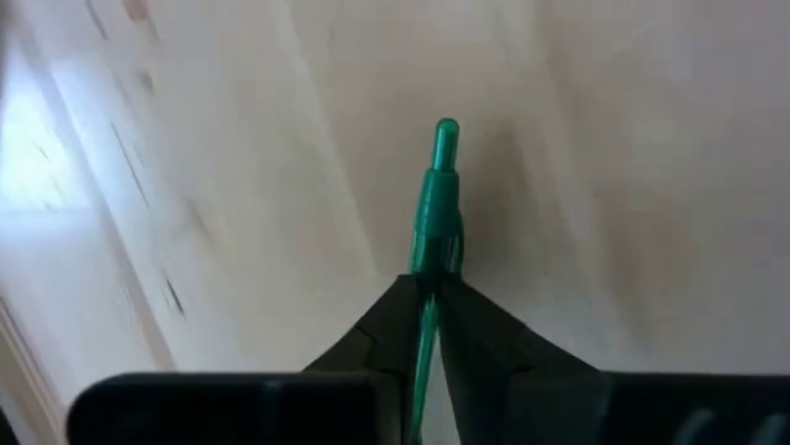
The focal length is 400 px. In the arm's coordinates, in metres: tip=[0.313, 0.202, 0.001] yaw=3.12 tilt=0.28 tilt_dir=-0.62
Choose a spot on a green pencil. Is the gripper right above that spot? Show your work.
Green pencil: pixel (433, 211)
Going straight down, the gripper lands at: (440, 281)
Offset right in the image ≈ 0.001 m
Offset up in the image ≈ 0.023 m
Image right, in the arm's axes = (cos(yaw), sin(yaw)) = (cos(3.12), sin(3.12)) = (-1.000, 0.022)
Image up, in the arm's axes = (-sin(yaw), cos(yaw)) = (-0.022, -1.000)
Move = offset right · image right + offset up · image up = 0.001 · (-1.000, 0.022) + 0.023 · (-0.022, -1.000) = (-0.002, -0.023) m
Goal = tip + move = (0.313, 0.202) + (-0.002, -0.023) = (0.311, 0.179) m
Length of the move = √((-0.002)² + (-0.023)²) = 0.023 m
Lined up (within 0.02 m)? 0.023 ≥ 0.02, so no
